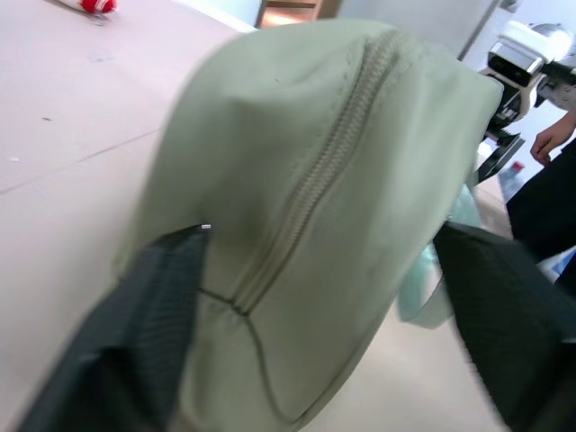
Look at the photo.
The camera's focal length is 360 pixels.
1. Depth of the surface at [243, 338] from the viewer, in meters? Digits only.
0.111
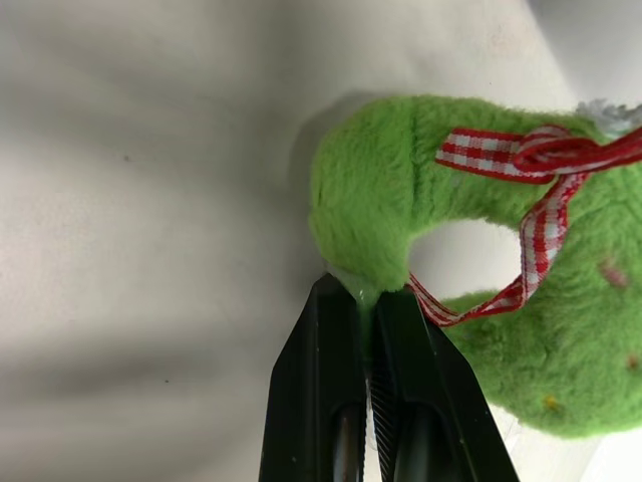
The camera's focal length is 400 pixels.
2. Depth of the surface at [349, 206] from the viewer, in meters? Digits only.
0.076
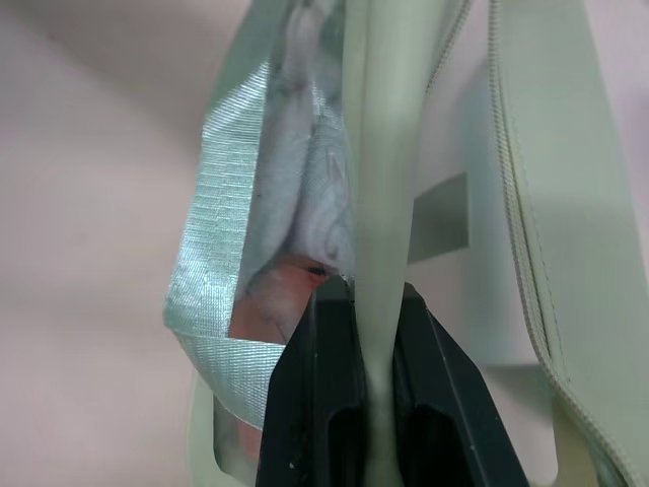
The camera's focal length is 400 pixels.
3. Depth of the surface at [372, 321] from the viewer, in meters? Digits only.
0.068
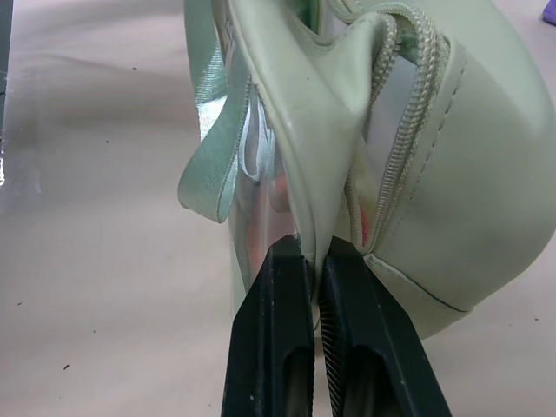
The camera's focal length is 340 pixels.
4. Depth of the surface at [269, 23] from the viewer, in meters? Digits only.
0.076
